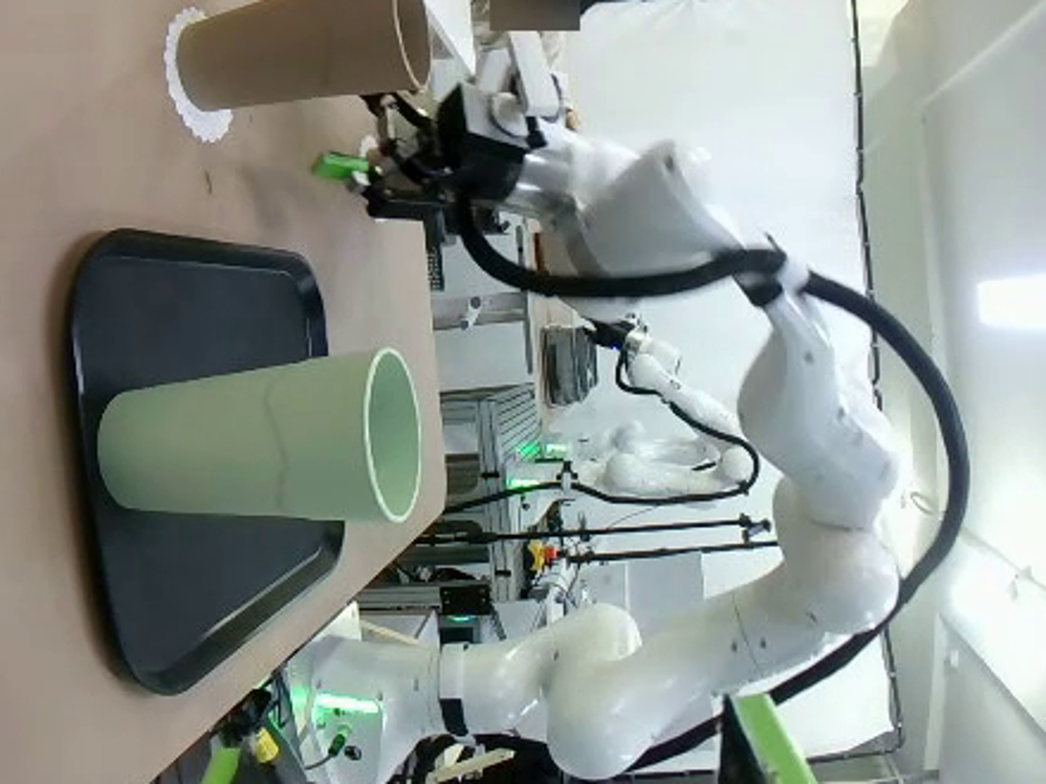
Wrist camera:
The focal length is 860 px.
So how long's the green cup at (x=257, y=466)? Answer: 17.7 cm.
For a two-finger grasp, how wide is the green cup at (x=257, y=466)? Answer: 7.1 cm.
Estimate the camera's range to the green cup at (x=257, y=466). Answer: 39.6 cm.
